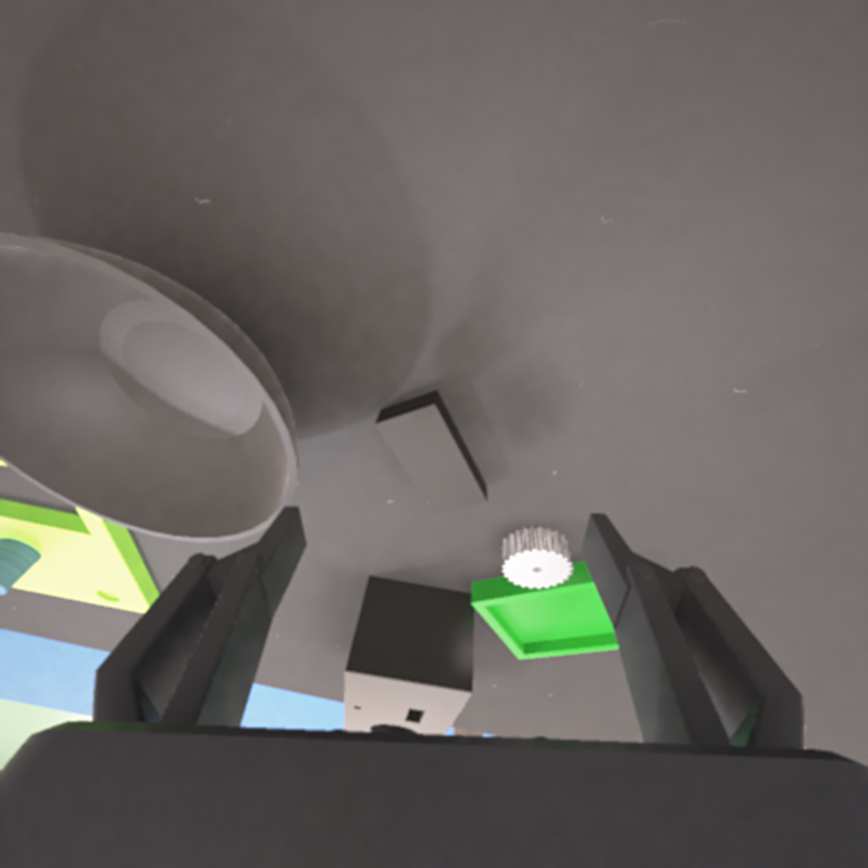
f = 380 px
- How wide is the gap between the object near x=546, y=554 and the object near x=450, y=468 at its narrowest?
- Around 3.8 centimetres
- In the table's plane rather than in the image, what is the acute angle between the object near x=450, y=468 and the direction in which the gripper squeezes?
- Around 65°
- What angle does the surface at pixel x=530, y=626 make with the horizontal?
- Around 0°
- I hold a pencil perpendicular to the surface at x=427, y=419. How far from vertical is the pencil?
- Around 0°
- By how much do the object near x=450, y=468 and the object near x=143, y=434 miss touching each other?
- Around 3.1 centimetres
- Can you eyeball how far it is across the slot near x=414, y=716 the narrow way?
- Around 1.0 centimetres
